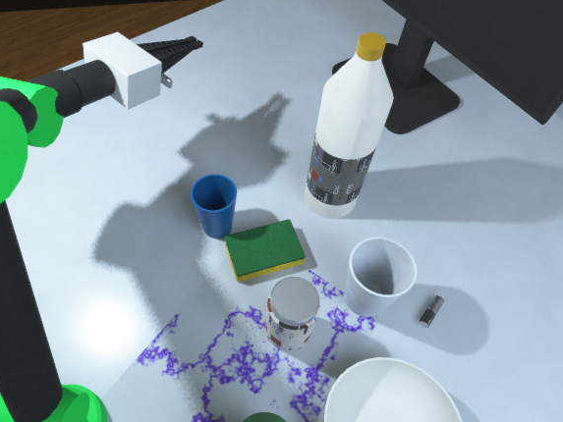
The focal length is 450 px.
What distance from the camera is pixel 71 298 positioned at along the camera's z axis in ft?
2.123

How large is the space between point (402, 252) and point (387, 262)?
3.8cm

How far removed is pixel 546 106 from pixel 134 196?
2.118ft

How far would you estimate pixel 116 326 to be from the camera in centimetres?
63.0

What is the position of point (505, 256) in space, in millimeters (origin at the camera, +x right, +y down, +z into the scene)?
(347, 72, 736)

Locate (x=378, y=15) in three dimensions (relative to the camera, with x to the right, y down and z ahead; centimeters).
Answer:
(22.2, -45.3, 106.3)

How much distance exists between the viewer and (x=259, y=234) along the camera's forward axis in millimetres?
697

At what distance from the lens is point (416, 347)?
0.647 meters

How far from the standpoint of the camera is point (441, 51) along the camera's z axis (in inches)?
39.43

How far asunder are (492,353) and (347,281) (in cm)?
22.8

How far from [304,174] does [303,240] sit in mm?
135

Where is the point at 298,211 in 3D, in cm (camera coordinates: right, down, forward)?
(2.7, 0.1, 75.8)

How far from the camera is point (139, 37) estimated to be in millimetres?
983

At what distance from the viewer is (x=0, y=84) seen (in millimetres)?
464

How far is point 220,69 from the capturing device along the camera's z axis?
0.939m

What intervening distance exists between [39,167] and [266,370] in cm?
54.0

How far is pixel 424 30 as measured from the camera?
79.7 centimetres
